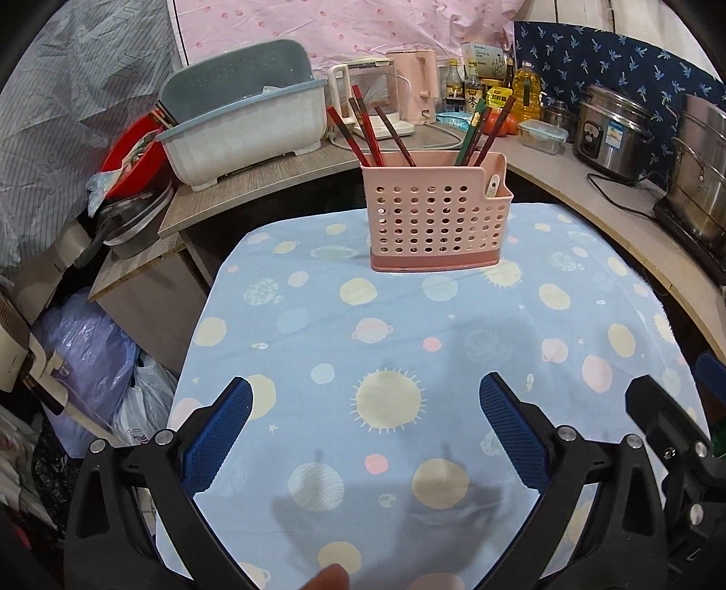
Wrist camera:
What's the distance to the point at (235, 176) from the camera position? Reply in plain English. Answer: Relative to the camera, the point at (235, 176) sits at a depth of 56.4 centimetres.
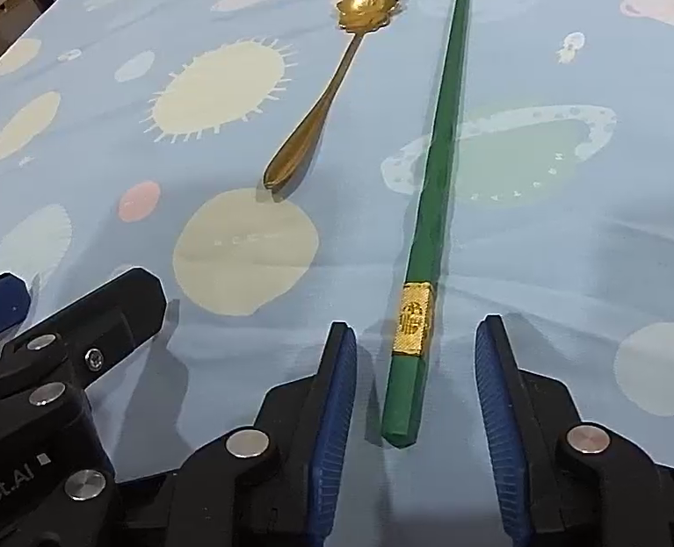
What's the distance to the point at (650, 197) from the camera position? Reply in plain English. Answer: Relative to the camera, the point at (650, 197) sits at a depth of 13.0 centimetres.
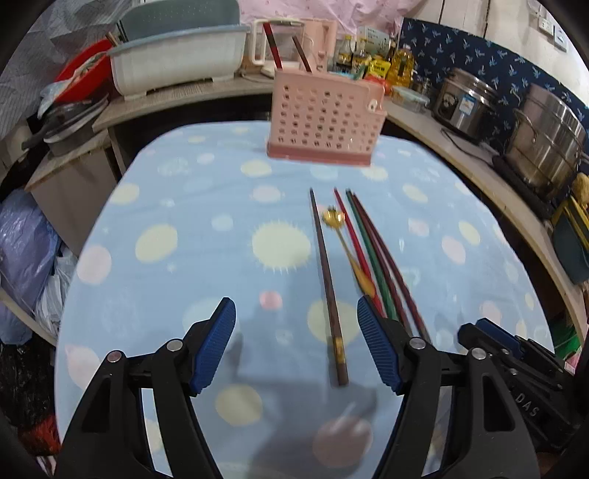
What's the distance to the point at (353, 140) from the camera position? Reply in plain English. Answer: Relative to the camera, the point at (353, 140) sits at a depth of 33.7 centimetres.
